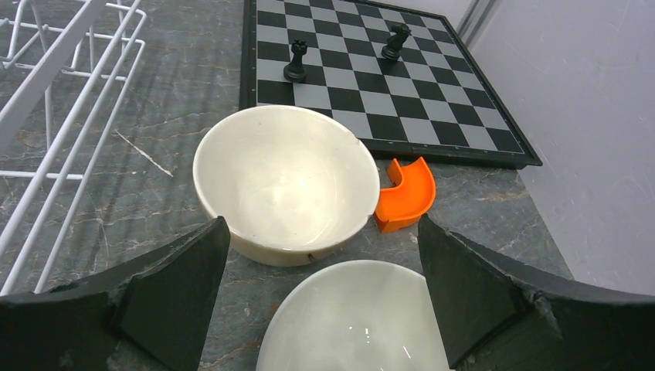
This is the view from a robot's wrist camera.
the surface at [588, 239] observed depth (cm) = 32.1
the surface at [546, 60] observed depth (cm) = 39.3
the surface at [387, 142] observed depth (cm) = 31.2
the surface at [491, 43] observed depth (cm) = 49.1
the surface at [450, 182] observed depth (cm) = 33.0
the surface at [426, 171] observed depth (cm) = 30.4
